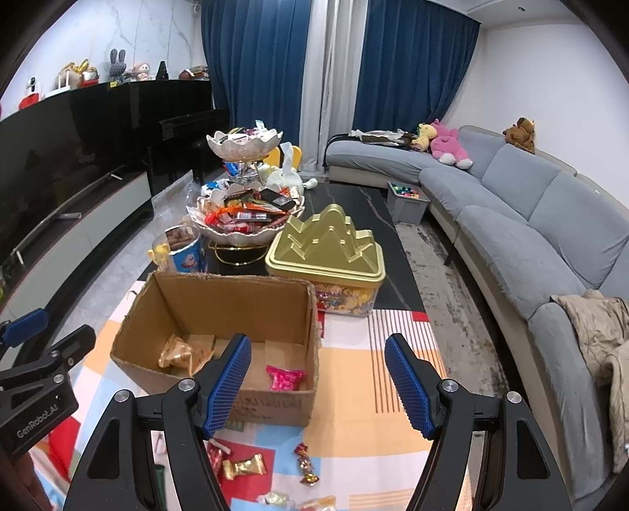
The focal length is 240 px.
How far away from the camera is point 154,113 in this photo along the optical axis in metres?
1.299

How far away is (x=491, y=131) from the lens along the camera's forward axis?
5.570 feet

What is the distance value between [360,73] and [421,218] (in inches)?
66.48

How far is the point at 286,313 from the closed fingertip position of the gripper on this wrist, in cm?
21.9

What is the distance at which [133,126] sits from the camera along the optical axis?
44.55 inches

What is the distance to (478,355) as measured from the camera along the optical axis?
828mm

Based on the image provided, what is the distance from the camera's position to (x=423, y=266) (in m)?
1.289

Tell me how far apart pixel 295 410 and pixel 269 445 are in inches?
4.28

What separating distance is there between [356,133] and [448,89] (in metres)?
1.308

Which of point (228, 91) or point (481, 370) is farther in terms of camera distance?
point (228, 91)

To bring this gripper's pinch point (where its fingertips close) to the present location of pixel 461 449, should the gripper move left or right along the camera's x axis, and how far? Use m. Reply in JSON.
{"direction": "right", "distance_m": 0.041}

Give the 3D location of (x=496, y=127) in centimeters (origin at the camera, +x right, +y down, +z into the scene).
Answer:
(178.0, -142.8, 160.0)

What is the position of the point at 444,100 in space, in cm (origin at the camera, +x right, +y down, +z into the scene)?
(137.5, -185.4, 187.7)

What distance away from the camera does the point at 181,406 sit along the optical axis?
6.3 cm

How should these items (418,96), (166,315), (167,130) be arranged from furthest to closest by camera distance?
1. (418,96)
2. (167,130)
3. (166,315)

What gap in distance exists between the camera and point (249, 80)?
6.146 feet

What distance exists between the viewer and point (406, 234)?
1.561 m

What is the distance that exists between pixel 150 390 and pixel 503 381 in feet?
3.773

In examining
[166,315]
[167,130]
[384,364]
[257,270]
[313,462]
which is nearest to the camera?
[313,462]

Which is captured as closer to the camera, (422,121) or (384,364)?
(384,364)

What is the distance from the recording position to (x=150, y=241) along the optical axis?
1.316m

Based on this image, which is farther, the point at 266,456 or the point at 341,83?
the point at 341,83

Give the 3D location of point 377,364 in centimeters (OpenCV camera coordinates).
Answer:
(10.2, 15.9, 38.5)

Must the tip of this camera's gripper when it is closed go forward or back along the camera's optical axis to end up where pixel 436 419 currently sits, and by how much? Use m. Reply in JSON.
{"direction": "back", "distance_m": 0.066}

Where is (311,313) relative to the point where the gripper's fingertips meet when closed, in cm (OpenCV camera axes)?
(-0.9, 1.6, 16.3)

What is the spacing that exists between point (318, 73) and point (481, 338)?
2586mm

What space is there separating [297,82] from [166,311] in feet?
8.262
